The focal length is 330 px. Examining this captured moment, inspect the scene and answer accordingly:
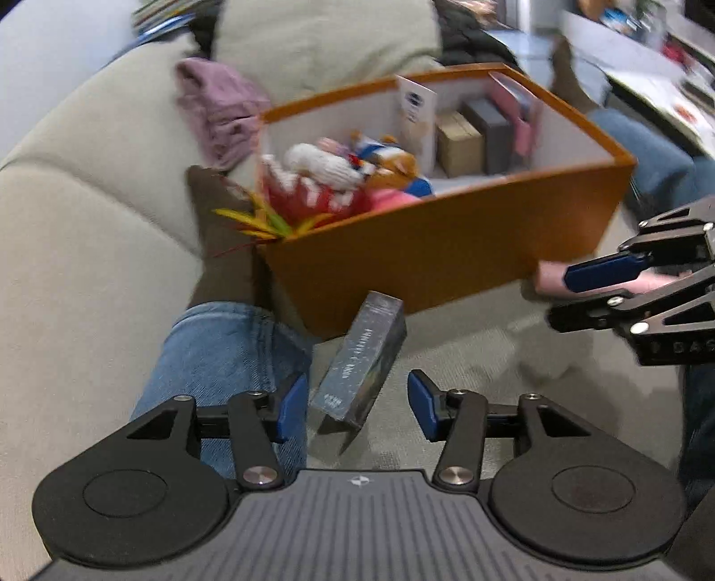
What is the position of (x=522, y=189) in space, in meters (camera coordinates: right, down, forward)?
(0.104, -0.072, 0.187)

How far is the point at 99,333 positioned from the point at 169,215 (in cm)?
19.9

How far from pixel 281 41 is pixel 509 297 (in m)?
0.554

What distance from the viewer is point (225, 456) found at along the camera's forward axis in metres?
0.153

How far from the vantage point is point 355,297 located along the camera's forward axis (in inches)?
9.52

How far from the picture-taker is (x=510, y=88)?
0.959 feet

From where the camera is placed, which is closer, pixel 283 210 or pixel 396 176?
pixel 283 210

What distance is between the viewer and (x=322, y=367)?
0.273 meters

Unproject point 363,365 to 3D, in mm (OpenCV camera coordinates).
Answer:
(3, 40, 206)

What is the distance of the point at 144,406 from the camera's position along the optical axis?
0.553 feet

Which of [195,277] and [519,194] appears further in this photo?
[195,277]

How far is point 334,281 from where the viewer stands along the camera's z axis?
221 mm

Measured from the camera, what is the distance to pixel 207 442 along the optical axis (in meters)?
0.155

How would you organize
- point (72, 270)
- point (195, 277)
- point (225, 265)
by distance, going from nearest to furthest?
point (72, 270) < point (225, 265) < point (195, 277)

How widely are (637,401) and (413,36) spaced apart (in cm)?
62.8

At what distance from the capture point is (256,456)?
0.068 m

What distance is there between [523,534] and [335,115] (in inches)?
14.84

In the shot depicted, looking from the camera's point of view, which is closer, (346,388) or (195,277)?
(346,388)

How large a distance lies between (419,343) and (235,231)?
0.746ft

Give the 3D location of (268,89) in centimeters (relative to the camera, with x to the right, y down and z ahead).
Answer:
(-15.2, -35.7, 46.7)

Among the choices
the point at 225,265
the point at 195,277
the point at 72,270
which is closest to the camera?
the point at 72,270

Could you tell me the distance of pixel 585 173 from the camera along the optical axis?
7.23 inches

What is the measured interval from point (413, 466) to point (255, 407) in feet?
0.557
